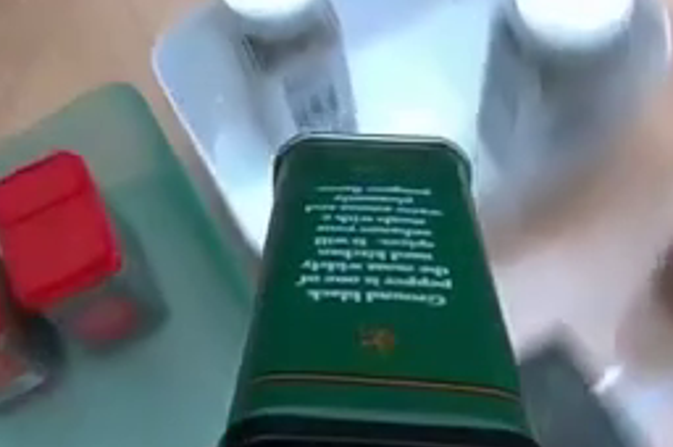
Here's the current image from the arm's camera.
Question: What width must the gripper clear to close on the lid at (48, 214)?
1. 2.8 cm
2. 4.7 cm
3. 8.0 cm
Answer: 2. 4.7 cm

